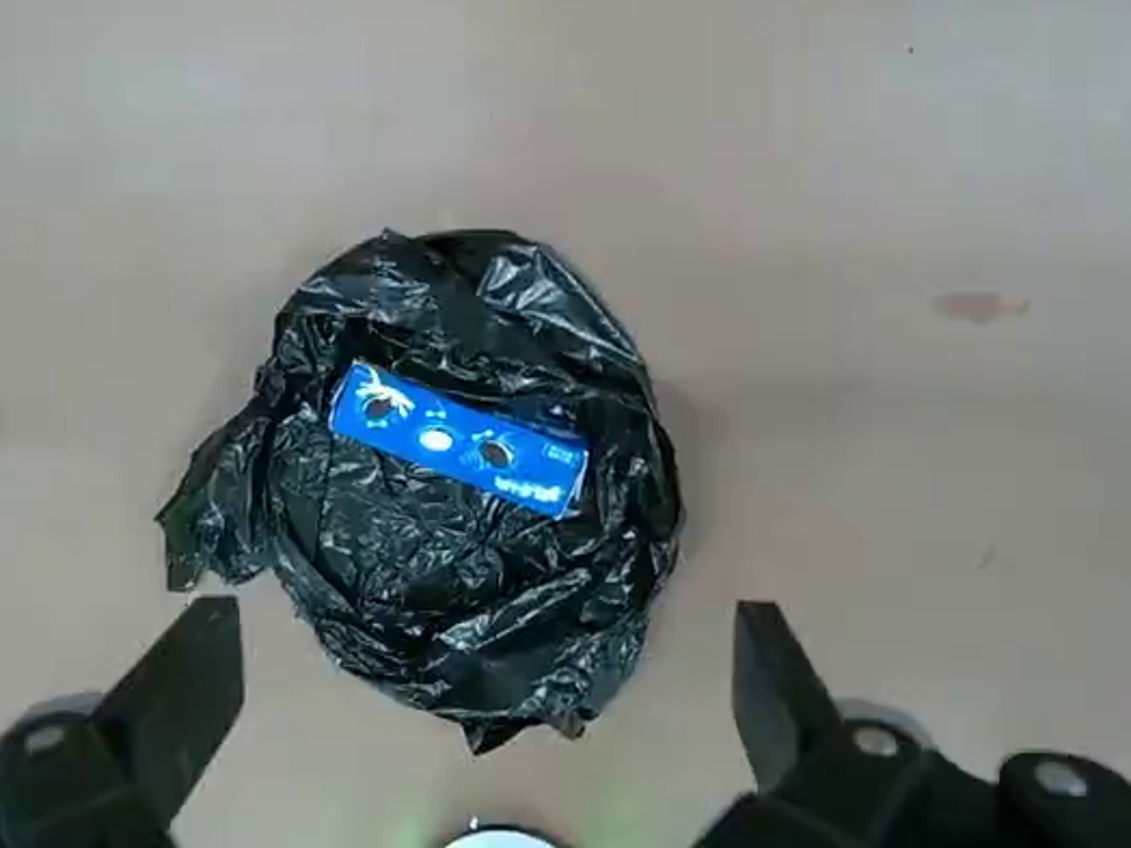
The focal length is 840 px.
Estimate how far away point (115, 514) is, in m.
0.662
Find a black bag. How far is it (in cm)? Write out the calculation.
Position in the image: (469, 624)
Endpoints: (352, 672), (571, 266)
Size in the image = √((571 − 352)² + (672 − 266)²) = 461 px
True size ≈ 35.8 cm
Distance from the camera = focal length × true size ÷ size in the image = 840 × 35.8 ÷ 461 = 65.2 cm
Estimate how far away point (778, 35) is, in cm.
58.4
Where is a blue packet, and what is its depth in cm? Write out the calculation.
Position in the image: (460, 439)
Endpoints: (337, 393), (580, 482)
Size in the image = √((580 − 337)² + (482 − 393)²) = 259 px
True size ≈ 17.9 cm
Distance from the camera = focal length × true size ÷ size in the image = 840 × 17.9 ÷ 259 = 58.1 cm
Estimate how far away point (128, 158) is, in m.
0.605
